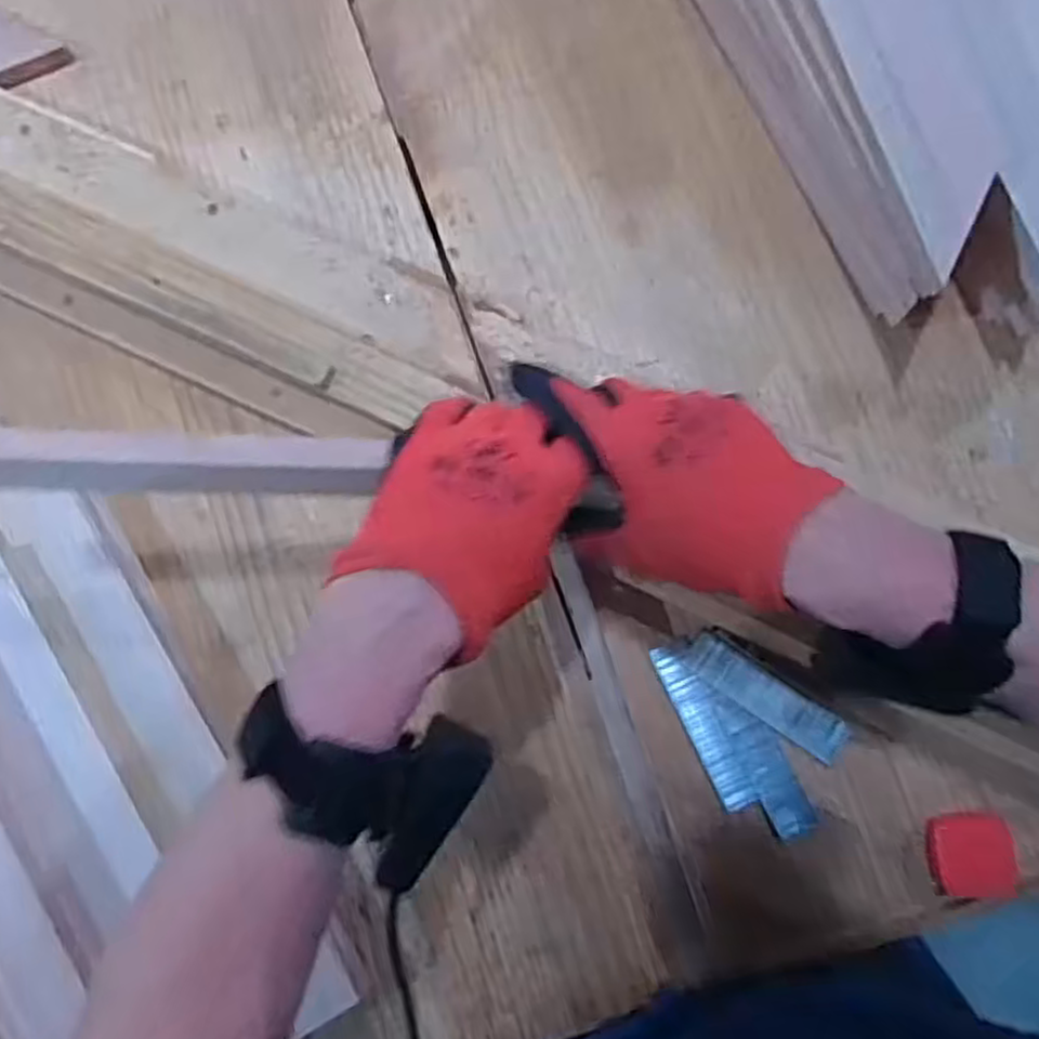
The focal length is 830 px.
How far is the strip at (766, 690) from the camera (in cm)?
54.2
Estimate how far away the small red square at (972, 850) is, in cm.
51.4
